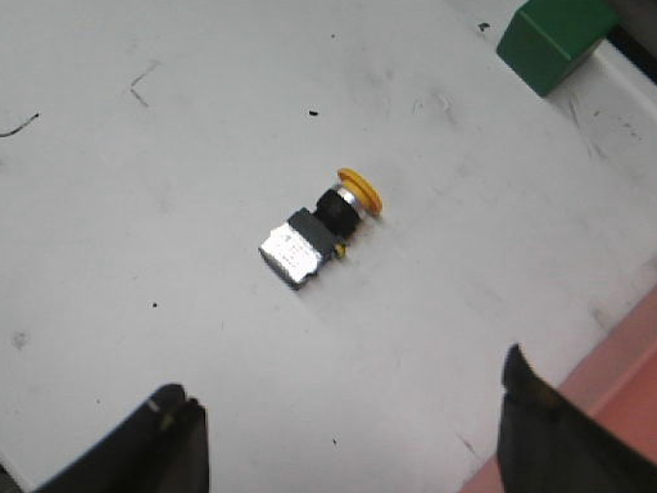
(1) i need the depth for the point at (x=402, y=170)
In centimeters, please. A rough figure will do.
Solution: Approx. 42 cm
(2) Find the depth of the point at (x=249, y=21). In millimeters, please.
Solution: Approx. 442 mm
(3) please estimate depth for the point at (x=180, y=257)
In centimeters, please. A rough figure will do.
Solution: Approx. 40 cm
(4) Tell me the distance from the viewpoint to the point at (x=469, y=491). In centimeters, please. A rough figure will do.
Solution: Approx. 35 cm
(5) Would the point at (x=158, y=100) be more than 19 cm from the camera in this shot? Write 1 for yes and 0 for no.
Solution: 1
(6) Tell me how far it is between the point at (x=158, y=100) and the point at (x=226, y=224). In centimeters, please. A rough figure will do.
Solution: Approx. 10 cm
